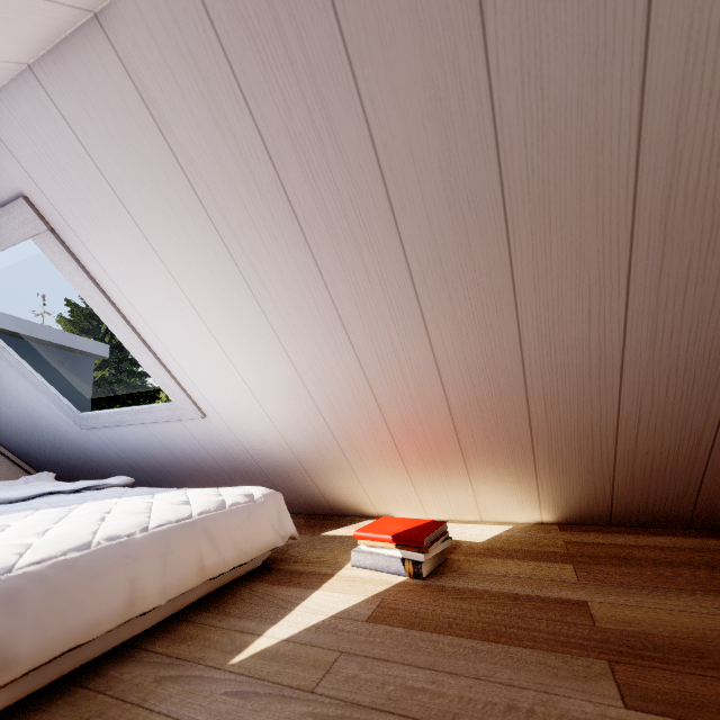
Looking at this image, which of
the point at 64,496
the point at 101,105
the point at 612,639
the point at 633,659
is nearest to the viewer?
the point at 633,659

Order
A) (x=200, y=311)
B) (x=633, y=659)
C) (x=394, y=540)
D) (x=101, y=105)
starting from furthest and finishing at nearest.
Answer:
(x=200, y=311) > (x=394, y=540) > (x=101, y=105) > (x=633, y=659)

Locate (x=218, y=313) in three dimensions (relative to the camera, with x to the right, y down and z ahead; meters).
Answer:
(-0.45, -0.15, 1.15)

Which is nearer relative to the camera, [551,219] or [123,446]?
[551,219]

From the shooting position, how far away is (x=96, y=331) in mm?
36562

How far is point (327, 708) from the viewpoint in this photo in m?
0.56

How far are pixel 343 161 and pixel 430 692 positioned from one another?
1.01 m

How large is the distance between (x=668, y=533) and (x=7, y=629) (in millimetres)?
1790

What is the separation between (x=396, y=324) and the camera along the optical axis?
1026 millimetres

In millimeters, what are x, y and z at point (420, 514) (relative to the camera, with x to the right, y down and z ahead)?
(275, 706, 1643)

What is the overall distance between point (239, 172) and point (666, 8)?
2.70 ft

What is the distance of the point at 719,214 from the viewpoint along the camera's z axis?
2.29ft

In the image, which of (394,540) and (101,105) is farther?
(394,540)

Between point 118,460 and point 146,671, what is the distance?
1.63 metres

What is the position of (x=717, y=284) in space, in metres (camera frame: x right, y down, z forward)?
(0.77, -0.16, 0.78)

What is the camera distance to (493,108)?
2.22ft

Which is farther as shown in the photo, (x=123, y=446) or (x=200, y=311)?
(x=123, y=446)

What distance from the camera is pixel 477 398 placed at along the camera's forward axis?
1131 millimetres

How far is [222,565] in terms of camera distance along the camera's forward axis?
968 mm

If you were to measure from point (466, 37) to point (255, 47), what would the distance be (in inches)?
15.6

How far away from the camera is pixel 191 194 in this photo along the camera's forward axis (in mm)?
919

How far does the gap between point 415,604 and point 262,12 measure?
1287mm

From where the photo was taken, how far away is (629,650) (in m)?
0.65
